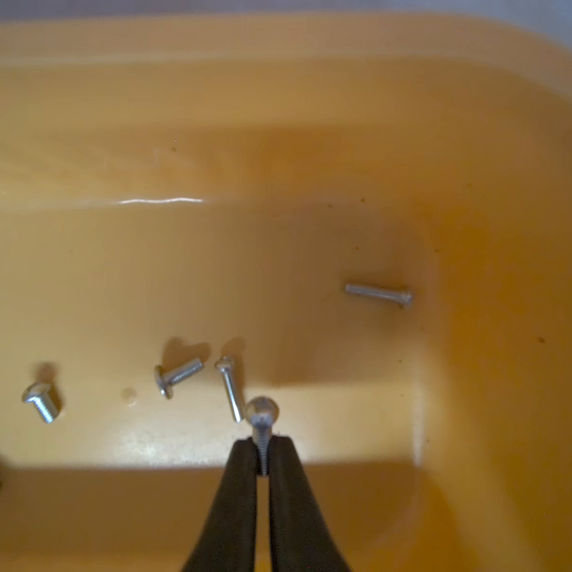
**Depth estimate for the held screw at <263, 410>, please. (Unit: centimetres)**
11.8 cm

